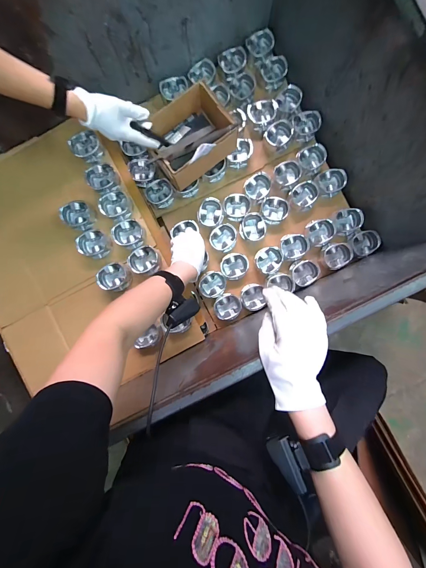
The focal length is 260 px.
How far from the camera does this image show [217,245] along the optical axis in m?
0.73

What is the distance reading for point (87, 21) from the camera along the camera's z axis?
0.51 metres

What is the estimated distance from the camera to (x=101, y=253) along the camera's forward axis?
2.157 feet

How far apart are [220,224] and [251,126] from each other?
11.53 inches

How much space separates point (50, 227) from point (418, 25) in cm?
87.1

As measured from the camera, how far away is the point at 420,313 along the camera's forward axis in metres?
1.02

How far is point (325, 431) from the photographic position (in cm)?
32.7

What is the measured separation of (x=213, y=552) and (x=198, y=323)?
50.8cm

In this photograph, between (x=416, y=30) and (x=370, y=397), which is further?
(x=370, y=397)

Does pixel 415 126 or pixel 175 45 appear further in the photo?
pixel 175 45

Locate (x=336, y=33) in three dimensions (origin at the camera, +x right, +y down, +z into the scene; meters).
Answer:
(0.258, -0.526, 0.535)

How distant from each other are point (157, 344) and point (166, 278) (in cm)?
25.4

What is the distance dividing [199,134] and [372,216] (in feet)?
1.67

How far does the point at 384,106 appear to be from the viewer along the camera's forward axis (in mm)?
516

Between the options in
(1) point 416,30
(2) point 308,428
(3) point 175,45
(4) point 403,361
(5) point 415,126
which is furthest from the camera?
(4) point 403,361

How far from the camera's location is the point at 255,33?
2.267ft

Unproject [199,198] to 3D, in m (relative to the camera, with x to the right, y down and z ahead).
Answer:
(-0.041, -0.253, 0.754)

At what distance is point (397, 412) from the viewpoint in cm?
101.1

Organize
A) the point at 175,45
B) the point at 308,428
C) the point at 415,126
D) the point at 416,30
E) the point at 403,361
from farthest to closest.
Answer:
the point at 403,361
the point at 175,45
the point at 415,126
the point at 416,30
the point at 308,428

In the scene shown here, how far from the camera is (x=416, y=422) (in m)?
0.99

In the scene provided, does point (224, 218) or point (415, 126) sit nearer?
point (415, 126)

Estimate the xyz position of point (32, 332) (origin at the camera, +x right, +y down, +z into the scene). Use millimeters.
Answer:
(-483, 128, 681)

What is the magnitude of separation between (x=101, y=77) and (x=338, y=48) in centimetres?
55.0
